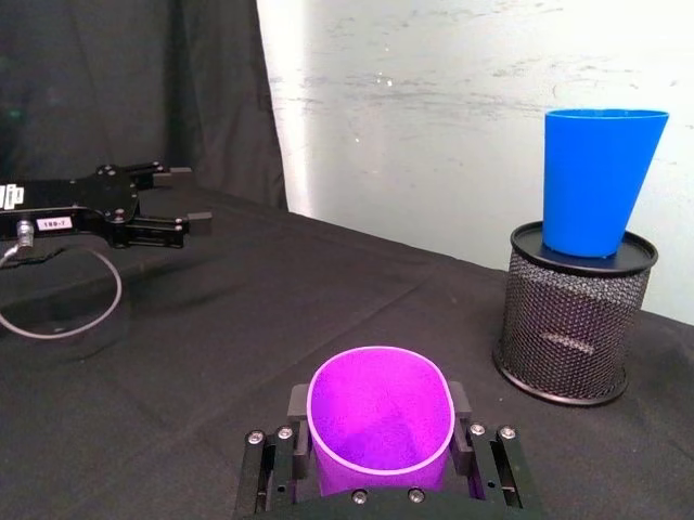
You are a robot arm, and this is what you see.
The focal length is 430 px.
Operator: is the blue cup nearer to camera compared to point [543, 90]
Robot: Yep.
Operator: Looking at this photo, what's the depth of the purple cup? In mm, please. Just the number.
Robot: 169
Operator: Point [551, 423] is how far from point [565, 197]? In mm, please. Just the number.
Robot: 138
